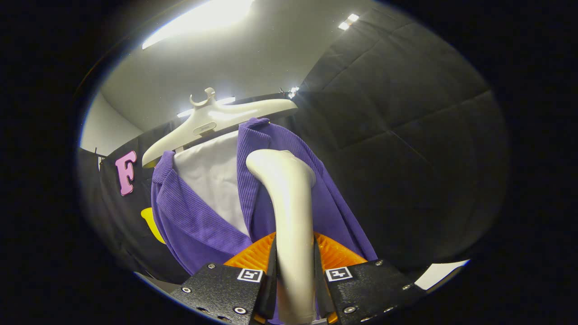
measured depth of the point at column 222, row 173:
219 mm.
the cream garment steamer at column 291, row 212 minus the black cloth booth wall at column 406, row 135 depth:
-329 mm.
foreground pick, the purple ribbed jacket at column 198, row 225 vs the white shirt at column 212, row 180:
The purple ribbed jacket.
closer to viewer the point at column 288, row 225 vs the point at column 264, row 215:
The point at column 288, row 225.
